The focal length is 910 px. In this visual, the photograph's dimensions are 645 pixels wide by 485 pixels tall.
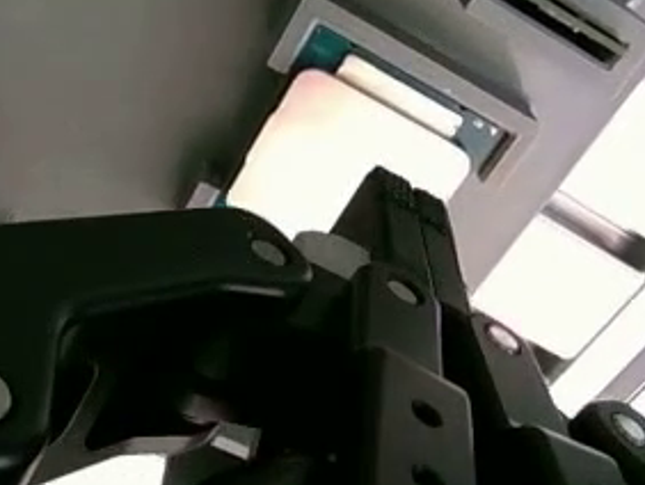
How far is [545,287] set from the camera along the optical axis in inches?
9.26

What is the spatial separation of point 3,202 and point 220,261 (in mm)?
123

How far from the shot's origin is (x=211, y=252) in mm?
111

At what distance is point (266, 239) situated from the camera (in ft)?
0.399

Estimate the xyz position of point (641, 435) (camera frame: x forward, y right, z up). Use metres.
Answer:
(0.120, 0.042, -0.026)

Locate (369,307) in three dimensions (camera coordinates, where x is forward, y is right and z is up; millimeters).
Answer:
(116, 6, -8)

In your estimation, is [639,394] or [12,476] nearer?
[12,476]

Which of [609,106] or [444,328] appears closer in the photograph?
[444,328]

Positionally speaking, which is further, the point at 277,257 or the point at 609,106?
the point at 609,106

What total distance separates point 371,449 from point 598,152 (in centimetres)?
15.0

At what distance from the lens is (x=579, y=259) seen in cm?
23.1

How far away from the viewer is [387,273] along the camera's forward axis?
0.127 metres

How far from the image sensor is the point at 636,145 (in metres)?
0.216

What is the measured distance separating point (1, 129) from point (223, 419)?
0.122 meters

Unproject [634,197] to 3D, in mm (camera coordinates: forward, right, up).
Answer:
(223, 76, 11)

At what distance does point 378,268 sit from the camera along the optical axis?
125mm

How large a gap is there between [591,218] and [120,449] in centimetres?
15.4

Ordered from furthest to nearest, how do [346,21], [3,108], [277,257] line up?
[3,108] → [346,21] → [277,257]

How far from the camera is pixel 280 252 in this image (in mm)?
120

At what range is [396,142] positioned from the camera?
19.2 centimetres

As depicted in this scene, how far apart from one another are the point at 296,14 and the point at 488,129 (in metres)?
0.048

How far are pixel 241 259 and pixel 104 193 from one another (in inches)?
4.33

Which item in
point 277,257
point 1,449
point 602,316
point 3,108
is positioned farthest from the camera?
point 602,316
